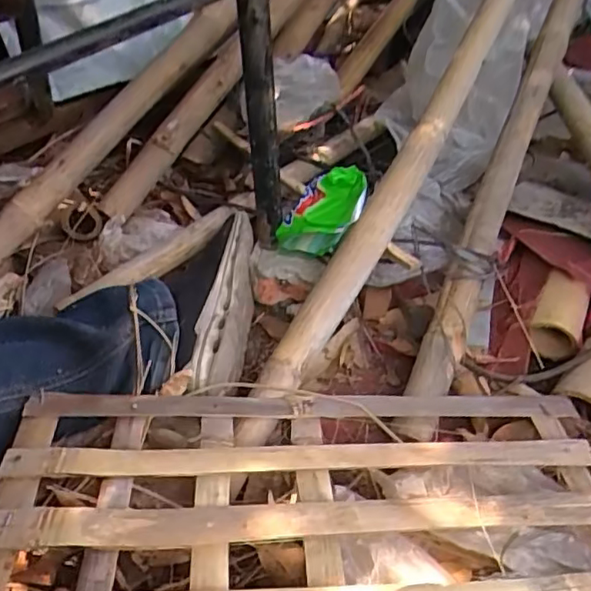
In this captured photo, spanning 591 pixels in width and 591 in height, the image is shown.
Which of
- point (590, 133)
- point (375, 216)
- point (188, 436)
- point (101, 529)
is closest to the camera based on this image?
point (101, 529)

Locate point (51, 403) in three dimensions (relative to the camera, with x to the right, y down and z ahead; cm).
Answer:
(-23.1, 10.2, 57.8)

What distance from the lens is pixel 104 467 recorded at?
20.26 inches

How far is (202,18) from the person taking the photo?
113.6 cm

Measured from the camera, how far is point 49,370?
615mm

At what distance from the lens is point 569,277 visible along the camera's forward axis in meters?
0.769

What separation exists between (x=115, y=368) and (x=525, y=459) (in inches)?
16.00

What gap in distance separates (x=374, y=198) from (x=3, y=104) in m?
0.622

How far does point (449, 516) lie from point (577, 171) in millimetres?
703

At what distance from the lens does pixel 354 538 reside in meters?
0.491

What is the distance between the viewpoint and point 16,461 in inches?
20.31

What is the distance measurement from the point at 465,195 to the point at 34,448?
65.6cm

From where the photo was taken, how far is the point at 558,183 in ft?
3.150

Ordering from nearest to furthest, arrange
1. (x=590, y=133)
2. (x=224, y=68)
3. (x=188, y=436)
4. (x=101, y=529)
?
(x=101, y=529)
(x=188, y=436)
(x=590, y=133)
(x=224, y=68)

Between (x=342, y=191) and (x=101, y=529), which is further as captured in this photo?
(x=342, y=191)

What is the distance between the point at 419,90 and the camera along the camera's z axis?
109.3 cm

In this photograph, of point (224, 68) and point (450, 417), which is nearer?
point (450, 417)

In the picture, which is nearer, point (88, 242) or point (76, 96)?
point (88, 242)

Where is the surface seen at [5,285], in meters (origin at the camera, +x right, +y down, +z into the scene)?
(-0.362, -0.013, 0.761)

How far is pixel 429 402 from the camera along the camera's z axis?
2.021 ft

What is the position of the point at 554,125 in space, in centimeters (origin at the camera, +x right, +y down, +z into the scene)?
(45.4, -29.7, 106.9)

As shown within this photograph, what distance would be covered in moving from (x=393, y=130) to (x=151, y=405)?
70.1 centimetres

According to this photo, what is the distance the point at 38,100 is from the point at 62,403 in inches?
24.90
